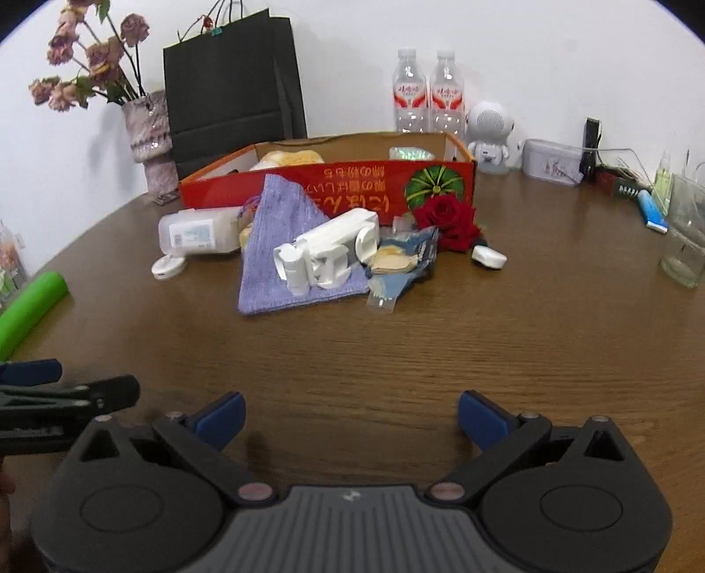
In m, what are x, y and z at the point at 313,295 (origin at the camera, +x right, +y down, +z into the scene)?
(-0.030, -0.014, 0.232)

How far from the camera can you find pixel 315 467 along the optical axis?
0.136 m

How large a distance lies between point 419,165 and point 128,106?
623 millimetres

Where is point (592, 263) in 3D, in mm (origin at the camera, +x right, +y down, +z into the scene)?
(226, -50, 253)

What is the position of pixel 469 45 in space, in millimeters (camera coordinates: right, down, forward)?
(204, -488, 414)

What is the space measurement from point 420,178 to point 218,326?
0.714 ft

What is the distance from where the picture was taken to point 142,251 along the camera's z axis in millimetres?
356

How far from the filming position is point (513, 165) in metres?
0.538

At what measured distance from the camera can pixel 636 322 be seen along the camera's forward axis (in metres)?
0.186

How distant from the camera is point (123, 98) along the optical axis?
0.452 metres

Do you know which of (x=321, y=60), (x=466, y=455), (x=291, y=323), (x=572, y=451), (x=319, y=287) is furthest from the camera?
(x=321, y=60)

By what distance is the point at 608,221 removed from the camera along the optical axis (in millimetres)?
335

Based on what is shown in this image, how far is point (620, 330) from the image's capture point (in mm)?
182

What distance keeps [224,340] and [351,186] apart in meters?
0.188

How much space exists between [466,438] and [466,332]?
0.076 meters

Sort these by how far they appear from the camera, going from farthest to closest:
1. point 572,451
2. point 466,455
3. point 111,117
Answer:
1. point 111,117
2. point 466,455
3. point 572,451

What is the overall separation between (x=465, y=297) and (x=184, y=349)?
0.201 m

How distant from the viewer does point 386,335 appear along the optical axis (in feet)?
0.659

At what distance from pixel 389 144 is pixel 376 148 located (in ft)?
0.073

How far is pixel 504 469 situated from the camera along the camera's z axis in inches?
2.45

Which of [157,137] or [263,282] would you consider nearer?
[263,282]

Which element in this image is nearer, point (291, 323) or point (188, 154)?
point (291, 323)
